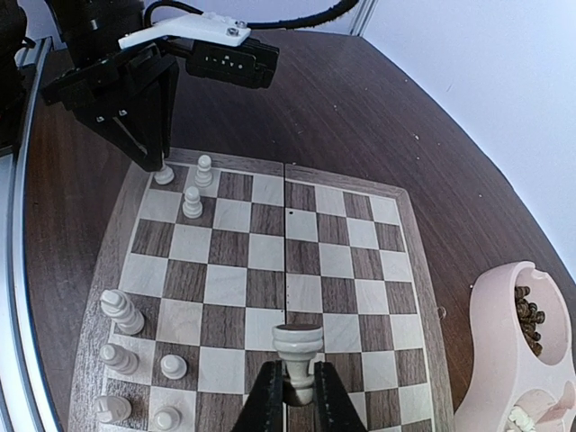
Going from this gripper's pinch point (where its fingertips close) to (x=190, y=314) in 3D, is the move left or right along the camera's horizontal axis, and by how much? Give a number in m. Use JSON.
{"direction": "left", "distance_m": 0.071}

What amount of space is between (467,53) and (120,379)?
72.8cm

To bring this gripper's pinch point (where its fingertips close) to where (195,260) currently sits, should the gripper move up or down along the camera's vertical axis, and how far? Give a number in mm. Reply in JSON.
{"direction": "up", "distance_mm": 20}

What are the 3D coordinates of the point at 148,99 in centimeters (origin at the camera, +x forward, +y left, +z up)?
(17.2, 9.2, 7.3)

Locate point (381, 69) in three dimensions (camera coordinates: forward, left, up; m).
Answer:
(0.580, -0.188, 0.304)

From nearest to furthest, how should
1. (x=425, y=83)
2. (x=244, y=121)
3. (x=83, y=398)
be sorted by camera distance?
(x=83, y=398) → (x=244, y=121) → (x=425, y=83)

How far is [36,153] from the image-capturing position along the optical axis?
0.809ft

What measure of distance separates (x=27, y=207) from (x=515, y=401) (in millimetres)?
478

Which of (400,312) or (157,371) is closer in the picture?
(157,371)

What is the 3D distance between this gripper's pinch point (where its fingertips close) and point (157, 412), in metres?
0.121

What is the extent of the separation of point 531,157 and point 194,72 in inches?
23.08

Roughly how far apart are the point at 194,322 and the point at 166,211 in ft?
0.303

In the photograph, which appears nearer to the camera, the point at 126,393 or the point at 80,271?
the point at 126,393

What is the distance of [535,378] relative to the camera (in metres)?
0.198

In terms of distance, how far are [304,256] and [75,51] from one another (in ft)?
0.737

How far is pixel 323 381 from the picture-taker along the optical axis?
77 millimetres

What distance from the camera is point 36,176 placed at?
233mm

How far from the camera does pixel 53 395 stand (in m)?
0.144

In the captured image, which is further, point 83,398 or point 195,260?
point 195,260

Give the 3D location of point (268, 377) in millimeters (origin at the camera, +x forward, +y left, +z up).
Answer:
(79, 7, -47)

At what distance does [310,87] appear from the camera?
444mm

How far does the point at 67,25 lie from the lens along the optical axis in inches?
4.93

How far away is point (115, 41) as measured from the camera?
0.468 feet

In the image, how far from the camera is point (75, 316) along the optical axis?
0.600 ft

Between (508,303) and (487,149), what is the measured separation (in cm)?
40.0

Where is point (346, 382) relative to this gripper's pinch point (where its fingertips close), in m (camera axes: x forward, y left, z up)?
(0.100, -0.037, -0.066)

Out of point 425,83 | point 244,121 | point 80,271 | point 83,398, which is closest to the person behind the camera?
point 83,398
